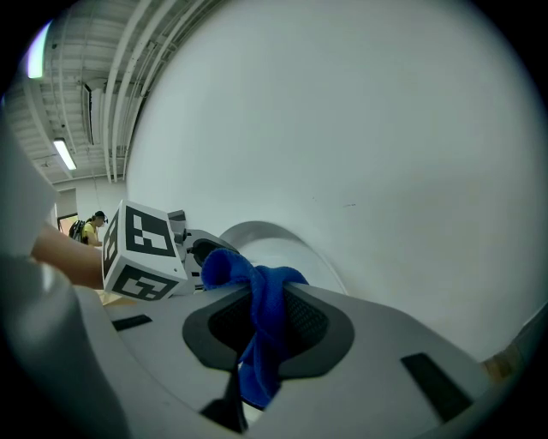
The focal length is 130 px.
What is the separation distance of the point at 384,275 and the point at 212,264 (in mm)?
309

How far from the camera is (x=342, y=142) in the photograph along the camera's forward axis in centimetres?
20.7

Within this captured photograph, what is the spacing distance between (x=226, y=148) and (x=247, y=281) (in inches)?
14.68

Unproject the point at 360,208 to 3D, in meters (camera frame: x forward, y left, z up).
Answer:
(0.213, -0.163, 0.019)

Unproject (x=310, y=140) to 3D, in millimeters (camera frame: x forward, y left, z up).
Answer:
(234, -75, 159)

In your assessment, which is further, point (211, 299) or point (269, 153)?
point (269, 153)

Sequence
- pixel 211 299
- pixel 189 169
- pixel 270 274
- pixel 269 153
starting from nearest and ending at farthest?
pixel 211 299 < pixel 270 274 < pixel 269 153 < pixel 189 169

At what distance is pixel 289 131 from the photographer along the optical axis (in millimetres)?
249

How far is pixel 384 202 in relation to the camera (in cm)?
19.1

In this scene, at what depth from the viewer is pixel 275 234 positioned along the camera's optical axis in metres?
0.25

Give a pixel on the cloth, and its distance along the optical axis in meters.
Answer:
[261, 326], 0.081 meters

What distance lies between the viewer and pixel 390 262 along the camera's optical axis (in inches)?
7.78

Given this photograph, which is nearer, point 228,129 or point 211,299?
point 211,299

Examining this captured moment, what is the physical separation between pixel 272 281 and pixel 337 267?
0.22 meters

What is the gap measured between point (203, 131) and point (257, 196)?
1.115 ft

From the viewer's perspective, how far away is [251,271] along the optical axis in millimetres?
95

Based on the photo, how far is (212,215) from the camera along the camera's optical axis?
1.380ft

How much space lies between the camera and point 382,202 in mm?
193
